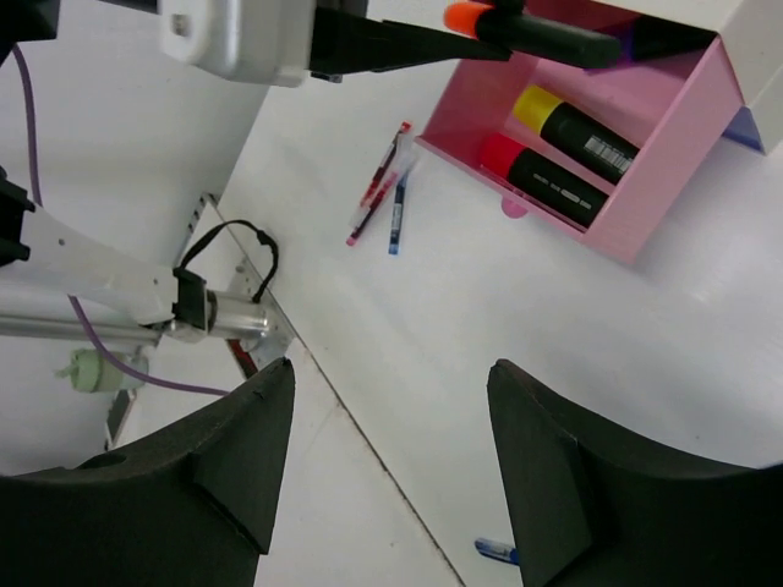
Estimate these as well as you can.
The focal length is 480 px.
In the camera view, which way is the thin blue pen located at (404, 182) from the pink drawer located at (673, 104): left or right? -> left
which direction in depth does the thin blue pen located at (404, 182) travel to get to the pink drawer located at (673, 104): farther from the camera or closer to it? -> closer
